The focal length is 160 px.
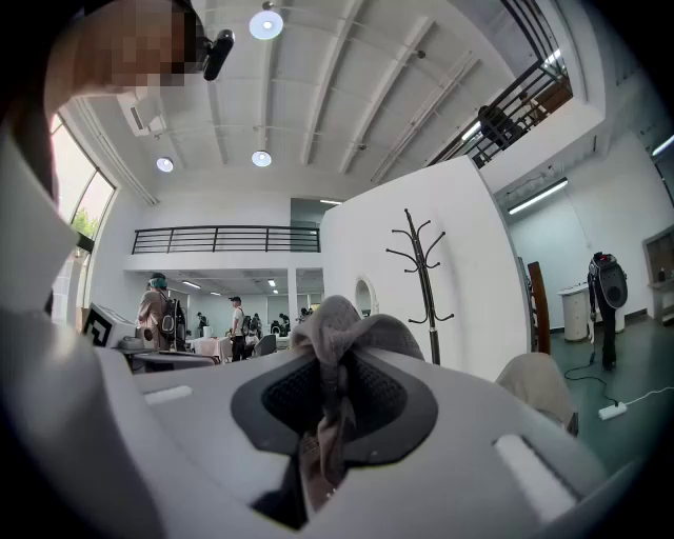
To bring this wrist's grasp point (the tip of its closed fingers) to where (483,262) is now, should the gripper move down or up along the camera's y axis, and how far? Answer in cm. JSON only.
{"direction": "up", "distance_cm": 6.6}

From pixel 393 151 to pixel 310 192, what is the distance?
3.454 meters

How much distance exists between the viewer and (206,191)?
4169 millimetres

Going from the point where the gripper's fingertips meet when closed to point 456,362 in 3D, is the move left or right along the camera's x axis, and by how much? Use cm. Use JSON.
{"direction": "right", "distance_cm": 83.7}

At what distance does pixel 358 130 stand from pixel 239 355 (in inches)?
283.19

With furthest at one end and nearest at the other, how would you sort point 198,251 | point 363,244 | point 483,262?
point 198,251, point 363,244, point 483,262

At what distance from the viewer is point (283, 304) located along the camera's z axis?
20.227 feet

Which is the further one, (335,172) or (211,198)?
(335,172)

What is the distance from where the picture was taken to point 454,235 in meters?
0.977

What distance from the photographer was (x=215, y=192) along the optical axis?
4.274m

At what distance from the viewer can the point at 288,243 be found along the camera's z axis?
4.688 metres

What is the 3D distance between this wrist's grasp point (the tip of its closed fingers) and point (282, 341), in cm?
434.6

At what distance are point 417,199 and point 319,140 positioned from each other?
5.100m

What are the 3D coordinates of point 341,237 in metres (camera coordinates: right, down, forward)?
(0.030, -0.542, 3.093)

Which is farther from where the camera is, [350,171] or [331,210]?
[350,171]

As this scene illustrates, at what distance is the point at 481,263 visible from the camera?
31.10 inches

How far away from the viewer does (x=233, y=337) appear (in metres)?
2.944

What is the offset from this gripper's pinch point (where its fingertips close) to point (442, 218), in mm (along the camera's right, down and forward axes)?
(790, -407, 955)

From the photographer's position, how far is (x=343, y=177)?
6.301m

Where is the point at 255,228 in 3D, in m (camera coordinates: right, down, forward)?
(-2.595, -1.097, 4.447)

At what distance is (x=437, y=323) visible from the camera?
1083 millimetres

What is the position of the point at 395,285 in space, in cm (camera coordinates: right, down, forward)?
(57.7, 22.0, 159.4)

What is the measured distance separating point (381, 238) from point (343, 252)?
4.006 feet

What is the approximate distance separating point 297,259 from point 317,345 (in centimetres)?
461.8

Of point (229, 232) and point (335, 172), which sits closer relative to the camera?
point (229, 232)

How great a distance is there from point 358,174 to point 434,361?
6.978m

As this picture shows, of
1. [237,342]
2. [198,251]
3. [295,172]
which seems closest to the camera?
[237,342]
